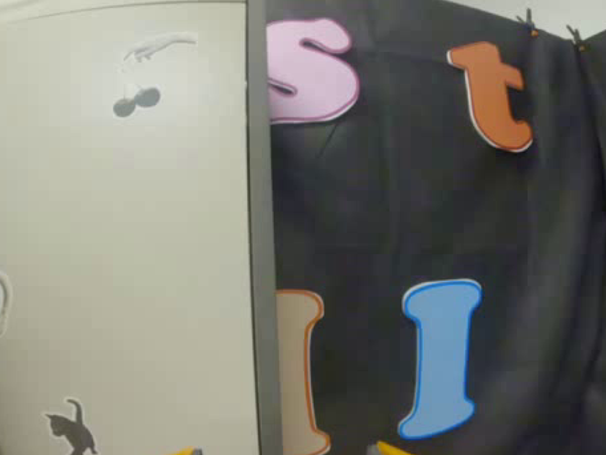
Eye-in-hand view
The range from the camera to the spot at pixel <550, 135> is 72.2 cm.
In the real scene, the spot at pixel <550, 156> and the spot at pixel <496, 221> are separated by 21.8 cm, point to point.
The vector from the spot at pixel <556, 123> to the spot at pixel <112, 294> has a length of 84.5 cm.
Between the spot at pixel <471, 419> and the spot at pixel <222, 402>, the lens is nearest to the spot at pixel <222, 402>.
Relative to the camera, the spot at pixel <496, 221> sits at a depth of 66.1 cm.
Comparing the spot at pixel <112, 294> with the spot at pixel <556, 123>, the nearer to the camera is the spot at pixel <112, 294>.
